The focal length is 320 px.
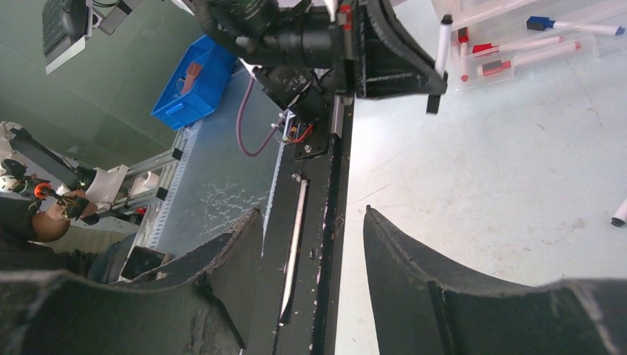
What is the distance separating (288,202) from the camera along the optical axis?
550 millimetres

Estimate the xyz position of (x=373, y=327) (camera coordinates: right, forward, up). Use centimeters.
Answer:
(6.7, 37.5, -17.6)

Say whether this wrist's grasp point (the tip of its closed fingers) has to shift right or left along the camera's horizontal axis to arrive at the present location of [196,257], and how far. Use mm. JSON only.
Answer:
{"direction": "left", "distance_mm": 32}

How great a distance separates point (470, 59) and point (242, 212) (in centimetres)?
46.1

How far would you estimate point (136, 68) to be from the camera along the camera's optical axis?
1515mm

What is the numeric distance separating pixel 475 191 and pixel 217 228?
1.543ft

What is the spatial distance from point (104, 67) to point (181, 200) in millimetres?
1114

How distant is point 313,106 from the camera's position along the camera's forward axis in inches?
22.68

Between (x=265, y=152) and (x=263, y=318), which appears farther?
(x=265, y=152)

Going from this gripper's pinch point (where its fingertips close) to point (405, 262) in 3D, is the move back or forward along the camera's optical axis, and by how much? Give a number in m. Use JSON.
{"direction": "back", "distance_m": 0.064}

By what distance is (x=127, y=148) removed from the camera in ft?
5.919

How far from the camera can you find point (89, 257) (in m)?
1.103

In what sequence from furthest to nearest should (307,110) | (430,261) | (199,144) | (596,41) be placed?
(199,144) > (307,110) > (596,41) > (430,261)

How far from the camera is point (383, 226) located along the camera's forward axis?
116 millimetres

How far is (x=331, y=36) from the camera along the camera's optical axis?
0.878 feet

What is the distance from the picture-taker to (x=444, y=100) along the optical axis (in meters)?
0.472

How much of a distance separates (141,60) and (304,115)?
1.303m

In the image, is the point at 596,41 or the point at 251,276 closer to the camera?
the point at 251,276

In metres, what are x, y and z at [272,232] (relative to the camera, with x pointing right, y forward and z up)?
(-0.074, 0.538, -0.092)

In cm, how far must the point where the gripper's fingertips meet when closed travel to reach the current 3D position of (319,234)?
34.0

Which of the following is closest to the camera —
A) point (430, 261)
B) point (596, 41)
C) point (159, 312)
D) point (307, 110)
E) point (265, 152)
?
point (159, 312)

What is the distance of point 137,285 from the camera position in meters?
0.063

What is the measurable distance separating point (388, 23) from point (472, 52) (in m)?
0.252

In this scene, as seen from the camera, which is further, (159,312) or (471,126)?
(471,126)

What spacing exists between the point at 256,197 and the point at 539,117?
0.457 metres

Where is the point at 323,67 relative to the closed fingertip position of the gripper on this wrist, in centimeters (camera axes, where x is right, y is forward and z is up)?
(0.9, 15.8, 12.3)

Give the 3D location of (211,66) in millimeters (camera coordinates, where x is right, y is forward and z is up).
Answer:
(-291, 881, 309)
